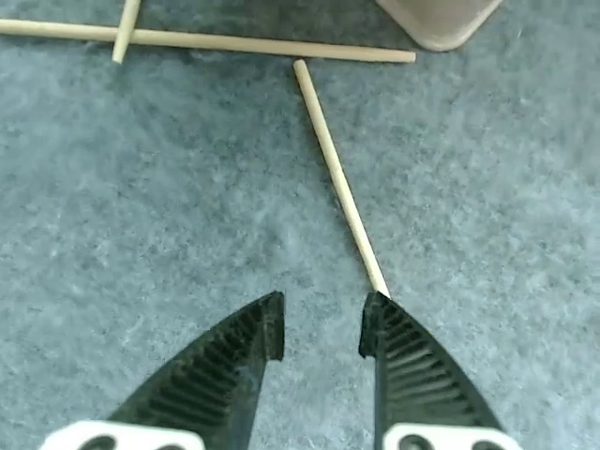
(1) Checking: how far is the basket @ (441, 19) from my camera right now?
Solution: 18.1 cm
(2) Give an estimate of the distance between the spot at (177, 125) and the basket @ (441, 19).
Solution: 12.3 cm
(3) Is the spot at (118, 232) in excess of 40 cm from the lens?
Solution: No
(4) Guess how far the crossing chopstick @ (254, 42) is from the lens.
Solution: 19.0 cm
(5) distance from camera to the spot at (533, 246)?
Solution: 20.4 cm
